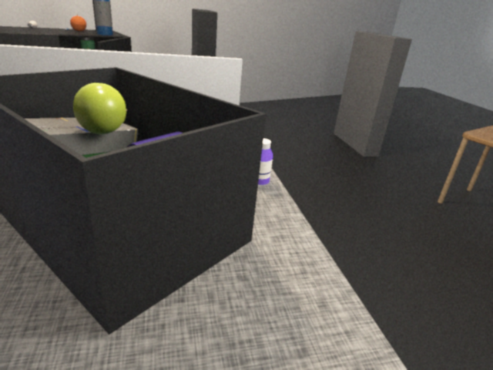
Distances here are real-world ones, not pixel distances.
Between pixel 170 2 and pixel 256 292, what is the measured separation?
3.23 meters

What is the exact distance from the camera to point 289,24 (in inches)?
152.08

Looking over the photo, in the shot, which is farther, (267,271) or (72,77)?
(72,77)

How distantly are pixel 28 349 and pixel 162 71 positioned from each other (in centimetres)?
92.4

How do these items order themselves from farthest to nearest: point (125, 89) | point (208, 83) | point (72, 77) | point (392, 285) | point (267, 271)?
point (392, 285), point (208, 83), point (125, 89), point (72, 77), point (267, 271)

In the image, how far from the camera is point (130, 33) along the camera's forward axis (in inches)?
117.96

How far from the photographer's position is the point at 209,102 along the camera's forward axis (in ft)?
1.74

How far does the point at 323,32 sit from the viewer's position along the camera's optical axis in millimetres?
4193

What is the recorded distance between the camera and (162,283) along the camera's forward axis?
43.4 centimetres

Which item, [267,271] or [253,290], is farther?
[267,271]

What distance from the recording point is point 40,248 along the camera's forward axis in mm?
479

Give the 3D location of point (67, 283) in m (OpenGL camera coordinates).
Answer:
(-0.233, -0.128, -0.443)

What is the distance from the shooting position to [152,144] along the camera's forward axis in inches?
13.49

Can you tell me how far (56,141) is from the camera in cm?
32.6

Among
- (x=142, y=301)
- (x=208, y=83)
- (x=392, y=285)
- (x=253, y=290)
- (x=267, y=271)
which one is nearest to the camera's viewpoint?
(x=142, y=301)

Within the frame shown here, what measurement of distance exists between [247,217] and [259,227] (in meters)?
0.08

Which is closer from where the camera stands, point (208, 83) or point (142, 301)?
point (142, 301)

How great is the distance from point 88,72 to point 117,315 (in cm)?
46.0

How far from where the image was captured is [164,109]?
2.006 ft

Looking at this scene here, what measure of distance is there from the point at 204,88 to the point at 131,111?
52.4cm

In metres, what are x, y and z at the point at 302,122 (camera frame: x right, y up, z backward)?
(0.571, 0.642, -3.474)

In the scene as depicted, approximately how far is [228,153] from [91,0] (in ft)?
9.75

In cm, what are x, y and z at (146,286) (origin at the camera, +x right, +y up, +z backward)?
(-12.1, -12.3, -41.4)
